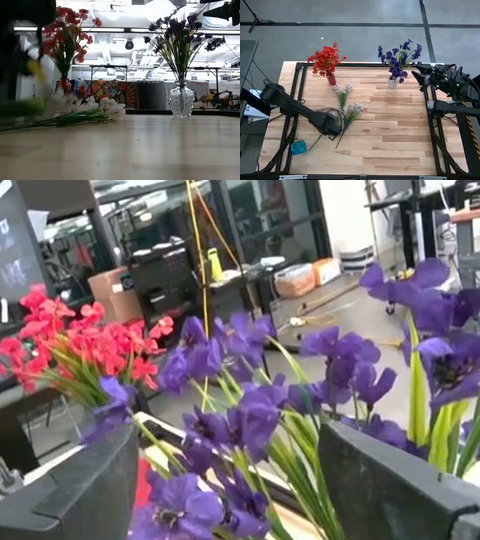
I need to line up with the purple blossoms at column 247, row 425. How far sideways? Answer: Right 14mm.
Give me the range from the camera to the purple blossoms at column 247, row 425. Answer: About 205mm.
